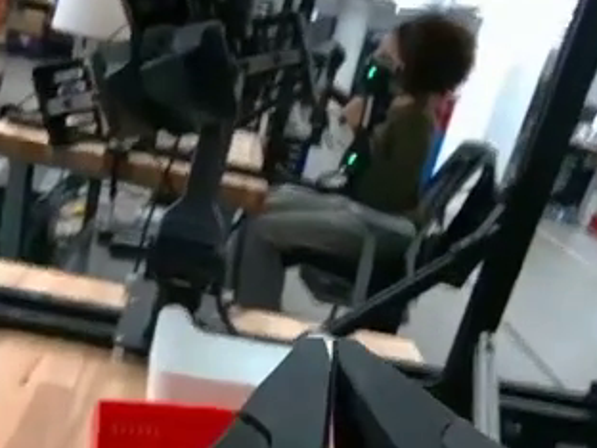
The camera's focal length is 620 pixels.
[request] How far back is pixel (54, 249) relative to pixel (515, 215), as seen by the camera (m)?
[reply] Approximately 1.63m.
[request] How far back is pixel (521, 25) relative to pixel (6, 238), as seen by the camera (m)?
[reply] Approximately 2.60m.
[request] How far back is pixel (81, 362) relative to pixel (324, 416), as seen by the camera (m)?
[reply] Approximately 0.59m.
